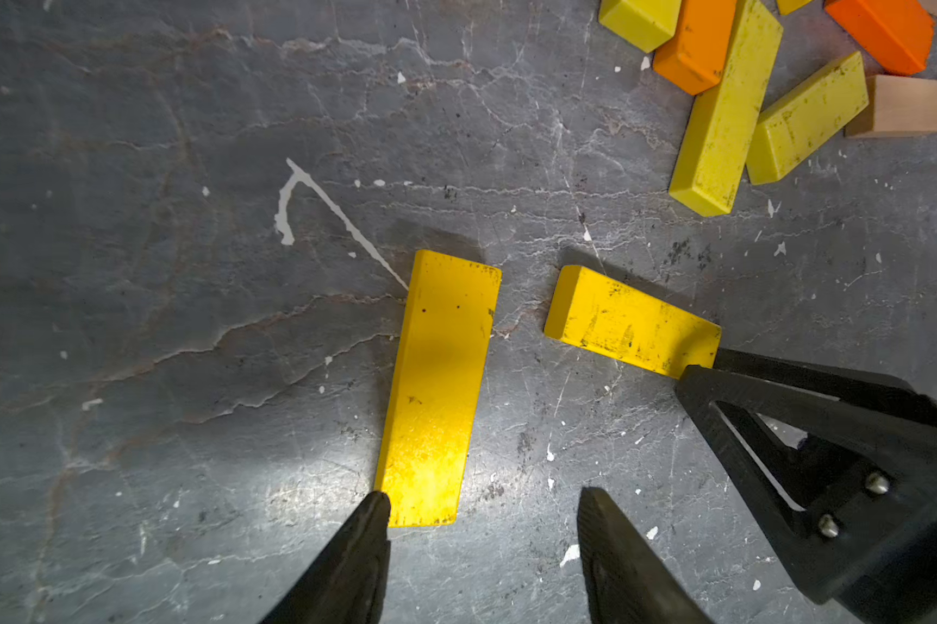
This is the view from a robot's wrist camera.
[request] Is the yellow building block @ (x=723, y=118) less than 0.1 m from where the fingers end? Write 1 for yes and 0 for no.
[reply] 0
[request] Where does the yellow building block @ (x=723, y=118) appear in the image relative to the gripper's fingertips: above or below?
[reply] above
